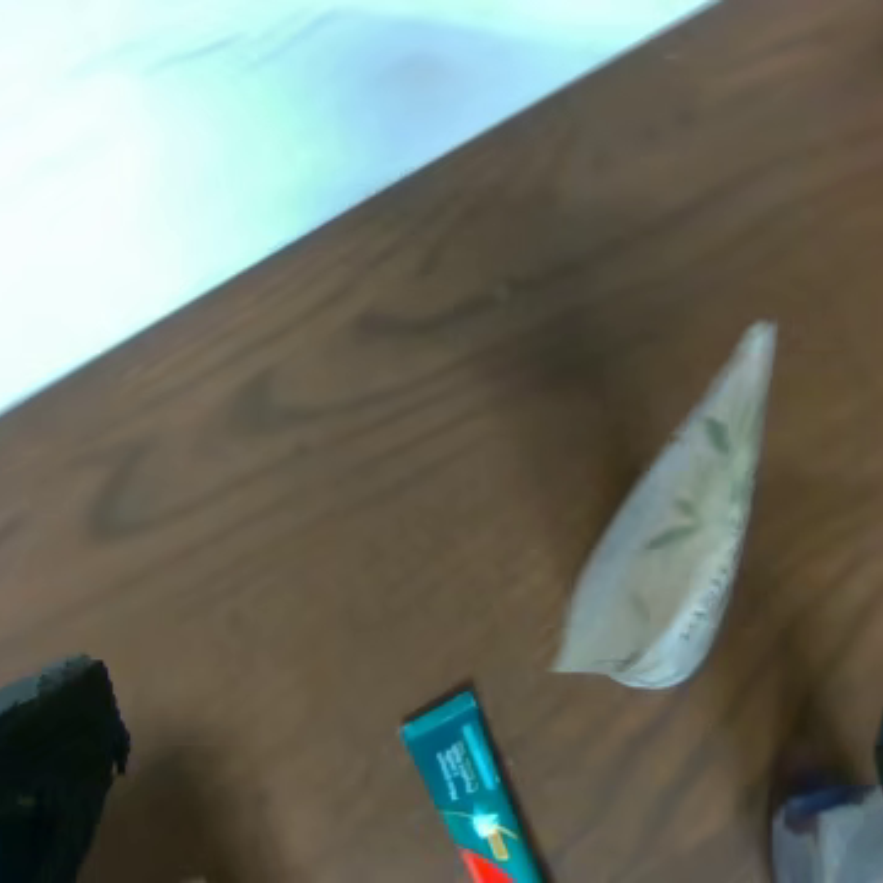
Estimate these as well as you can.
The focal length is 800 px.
What lateral offset separates the blue bottle from the gripper's fingertips in centimeters? -> Right: 9.4 cm.
If the hand keeps moving straight where it points, how far until the fingertips are level with the beige tube at column 683, row 540 in centimeters? -> About 7.1 cm.
Looking at the wrist camera feed, what's the up/down separation between the toothpaste tube at column 474, row 791 and the gripper's pointing line in centimeters? -> Down: 18.6 cm.
